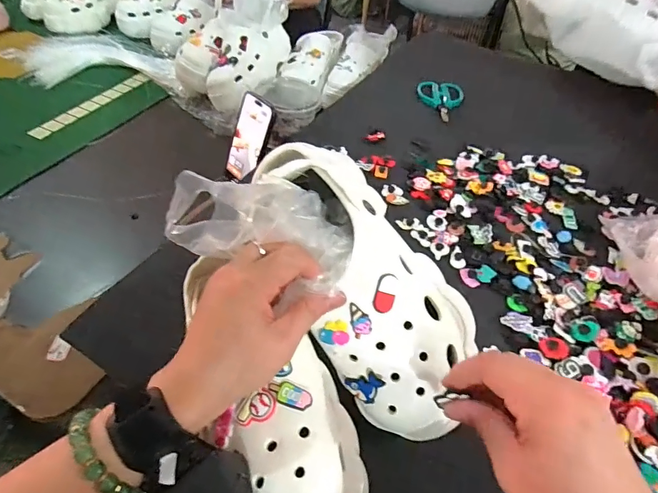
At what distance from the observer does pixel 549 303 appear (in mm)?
478

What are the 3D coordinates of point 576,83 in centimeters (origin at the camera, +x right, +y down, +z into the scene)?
(44.1, -29.3, 77.5)

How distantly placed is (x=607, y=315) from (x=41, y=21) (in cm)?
137.1

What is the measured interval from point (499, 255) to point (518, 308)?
76 millimetres

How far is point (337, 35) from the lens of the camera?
1004 mm

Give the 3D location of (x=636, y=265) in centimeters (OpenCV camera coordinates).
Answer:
(34.8, 2.2, 49.2)

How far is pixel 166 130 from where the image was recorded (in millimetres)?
969

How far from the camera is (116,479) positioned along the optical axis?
23.6 centimetres

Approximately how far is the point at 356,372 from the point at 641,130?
0.718 metres

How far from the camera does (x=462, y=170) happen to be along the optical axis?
639 mm

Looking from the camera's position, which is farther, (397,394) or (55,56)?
(55,56)

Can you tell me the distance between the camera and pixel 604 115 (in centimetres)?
76.1

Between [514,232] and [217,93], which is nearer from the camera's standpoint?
[514,232]

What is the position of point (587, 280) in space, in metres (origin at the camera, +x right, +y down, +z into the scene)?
(0.305, 0.041, 0.510)

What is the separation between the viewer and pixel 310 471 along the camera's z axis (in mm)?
265

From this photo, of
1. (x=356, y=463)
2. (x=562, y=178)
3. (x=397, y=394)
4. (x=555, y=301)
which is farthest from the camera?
(x=562, y=178)

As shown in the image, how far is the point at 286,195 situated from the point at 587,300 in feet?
1.239

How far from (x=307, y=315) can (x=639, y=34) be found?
2.029ft

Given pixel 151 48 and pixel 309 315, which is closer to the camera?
pixel 309 315

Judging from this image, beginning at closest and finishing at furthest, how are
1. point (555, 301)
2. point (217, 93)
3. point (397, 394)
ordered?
point (397, 394) → point (555, 301) → point (217, 93)

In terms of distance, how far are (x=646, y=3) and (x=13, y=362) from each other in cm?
98.9

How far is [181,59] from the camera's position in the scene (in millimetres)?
895

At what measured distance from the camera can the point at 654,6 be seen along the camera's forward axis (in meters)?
0.631
